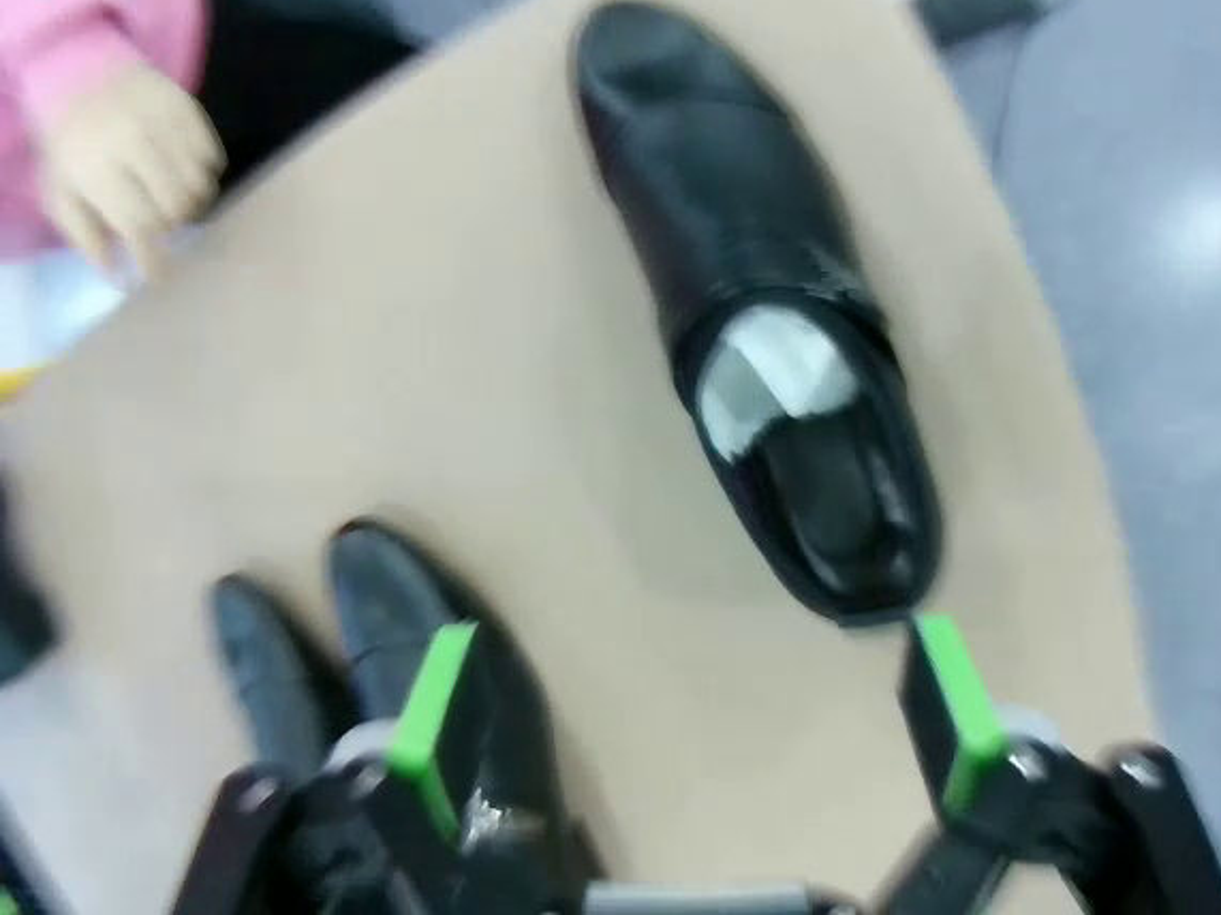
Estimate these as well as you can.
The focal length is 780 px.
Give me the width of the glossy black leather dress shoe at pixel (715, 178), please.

The width across the glossy black leather dress shoe at pixel (715, 178) works out to 7.0 cm.

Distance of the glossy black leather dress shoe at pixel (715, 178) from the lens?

The glossy black leather dress shoe at pixel (715, 178) appears at a camera distance of 27.0 cm.

